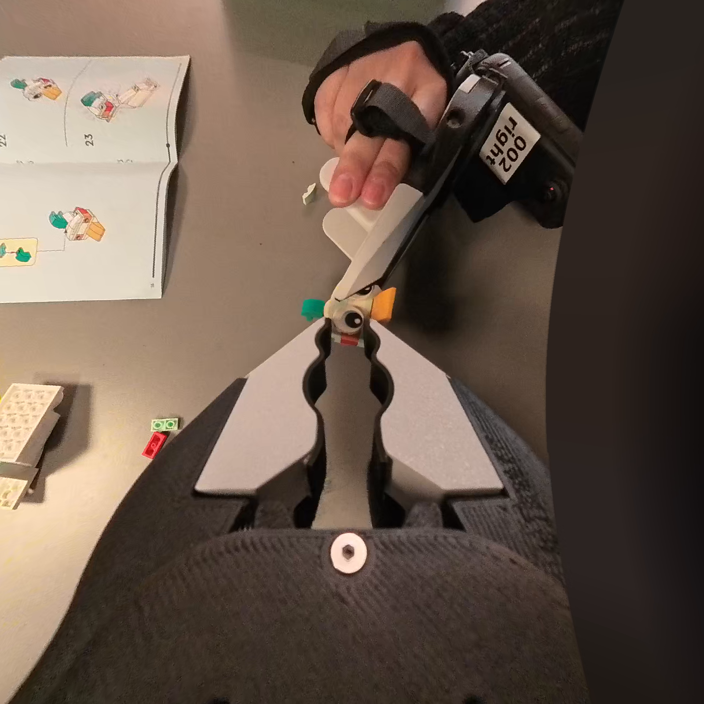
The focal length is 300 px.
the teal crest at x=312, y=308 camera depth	0.17 m
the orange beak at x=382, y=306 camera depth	0.15 m
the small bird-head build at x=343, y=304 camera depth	0.15 m
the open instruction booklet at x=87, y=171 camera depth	0.25 m
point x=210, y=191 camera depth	0.25 m
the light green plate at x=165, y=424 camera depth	0.20 m
